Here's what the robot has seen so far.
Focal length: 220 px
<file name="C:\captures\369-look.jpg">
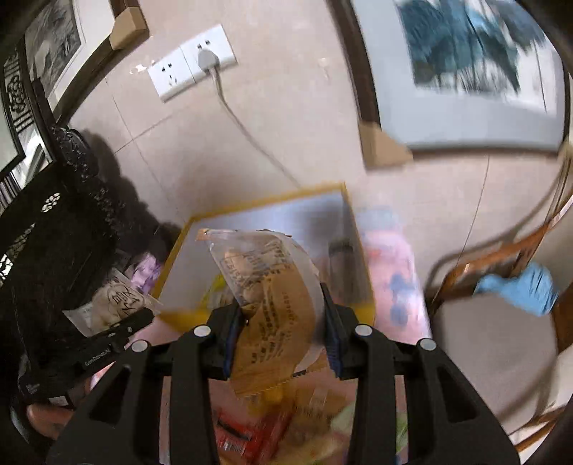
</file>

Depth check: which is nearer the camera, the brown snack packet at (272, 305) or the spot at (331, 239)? The brown snack packet at (272, 305), I think.
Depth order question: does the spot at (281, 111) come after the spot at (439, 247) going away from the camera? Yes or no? no
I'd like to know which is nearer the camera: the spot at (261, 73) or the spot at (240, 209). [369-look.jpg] The spot at (261, 73) is in front.
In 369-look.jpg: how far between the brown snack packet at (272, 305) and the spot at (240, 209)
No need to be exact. Around 332 mm, point to point.
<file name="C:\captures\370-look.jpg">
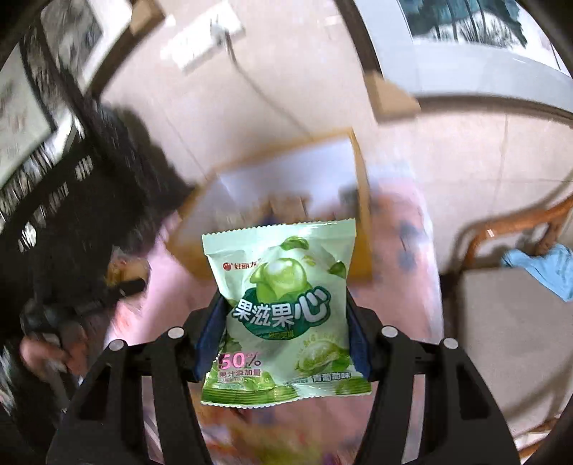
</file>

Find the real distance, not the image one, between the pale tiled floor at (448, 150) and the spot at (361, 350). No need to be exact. Straight line: 482 mm.
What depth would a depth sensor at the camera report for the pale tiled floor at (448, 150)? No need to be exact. The pale tiled floor at (448, 150) sits about 351 mm away.
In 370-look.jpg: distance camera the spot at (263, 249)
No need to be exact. Close to 98 mm.
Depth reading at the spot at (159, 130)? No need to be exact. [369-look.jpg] It's about 370 mm away.
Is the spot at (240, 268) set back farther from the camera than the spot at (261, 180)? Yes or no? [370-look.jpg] no
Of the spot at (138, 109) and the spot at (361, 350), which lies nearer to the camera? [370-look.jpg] Should be the spot at (361, 350).
